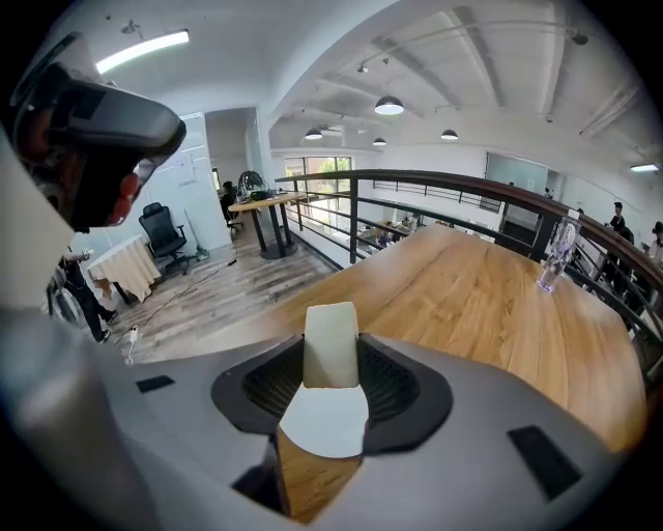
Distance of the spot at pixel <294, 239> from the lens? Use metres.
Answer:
About 2.365 m.
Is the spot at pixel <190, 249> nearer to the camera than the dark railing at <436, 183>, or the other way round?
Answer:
The dark railing at <436, 183>.
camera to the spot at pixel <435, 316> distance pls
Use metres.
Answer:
About 0.235 m.
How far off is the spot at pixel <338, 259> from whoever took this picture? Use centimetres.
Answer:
About 165.9 cm.
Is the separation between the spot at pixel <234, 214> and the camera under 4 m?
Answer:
Yes.
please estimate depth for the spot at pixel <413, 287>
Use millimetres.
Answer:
About 300 mm.
